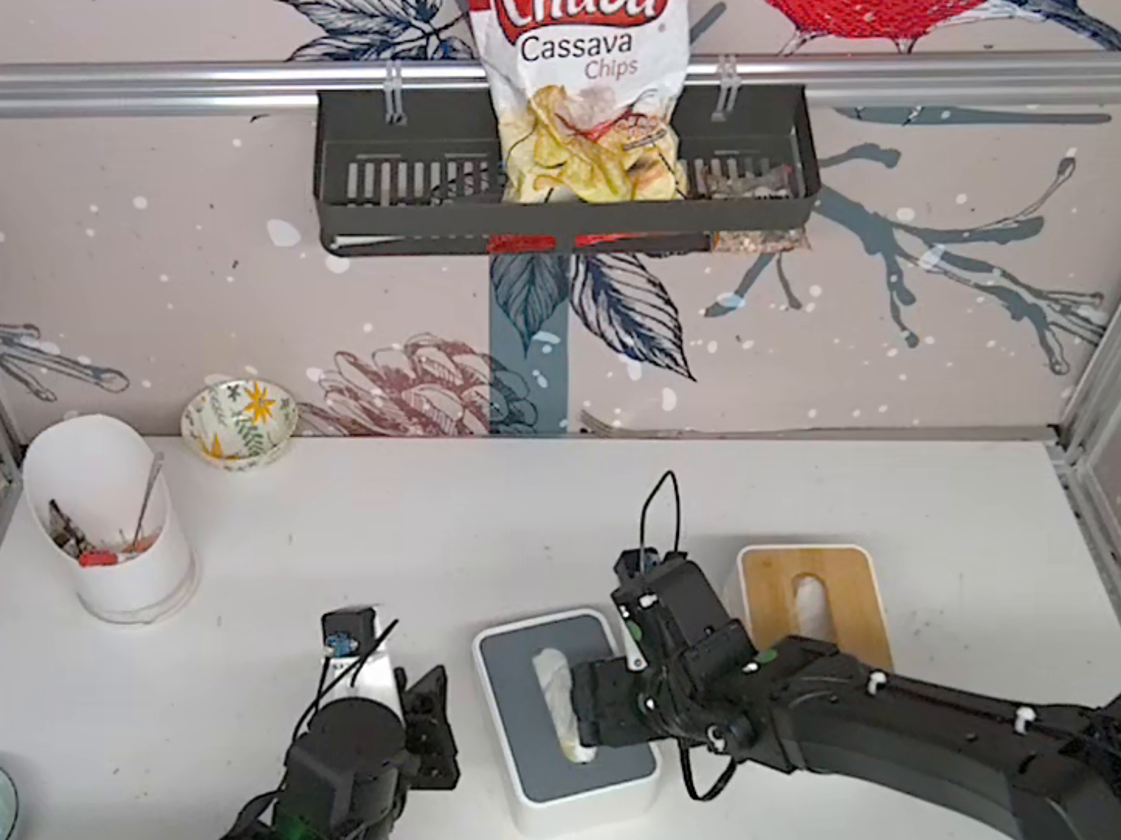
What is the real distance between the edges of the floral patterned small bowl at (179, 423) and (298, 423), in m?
0.125
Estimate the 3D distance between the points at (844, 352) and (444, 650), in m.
0.554
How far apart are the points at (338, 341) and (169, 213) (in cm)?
21.2
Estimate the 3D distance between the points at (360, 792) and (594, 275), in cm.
65.4
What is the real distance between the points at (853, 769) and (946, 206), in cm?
68.6
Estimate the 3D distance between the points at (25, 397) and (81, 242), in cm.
22.3
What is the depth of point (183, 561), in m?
1.088
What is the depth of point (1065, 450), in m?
1.256
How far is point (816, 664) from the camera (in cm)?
68.6
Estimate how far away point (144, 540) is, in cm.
101.2
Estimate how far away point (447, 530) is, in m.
1.149
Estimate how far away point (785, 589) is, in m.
0.983
